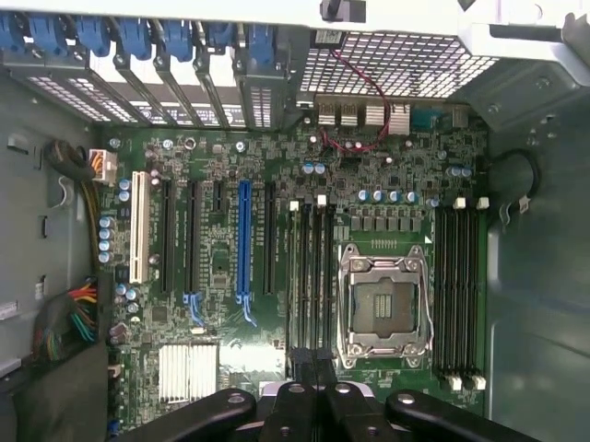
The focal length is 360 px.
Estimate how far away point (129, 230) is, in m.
0.29
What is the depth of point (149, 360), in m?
0.29
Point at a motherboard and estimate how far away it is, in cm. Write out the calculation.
Position in the image: (253, 248)
Edge pixels: (114, 279), (484, 269)
Size in pixels = sqrt((484 - 114)^2 + (279 - 269)^2) = 370 px
True size: about 31.1 cm
Depth = focal length * true size / size in pixels = 360 * 31.1 / 370 = 30.3 cm
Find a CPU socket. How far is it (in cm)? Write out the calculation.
Position in the image: (383, 312)
Edge pixels: (385, 257), (385, 356)
Size in pixels = 356 - 257 = 99 px
True size: about 8.4 cm
Depth = focal length * true size / size in pixels = 360 * 8.4 / 99 = 30.5 cm
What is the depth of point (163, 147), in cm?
29.8
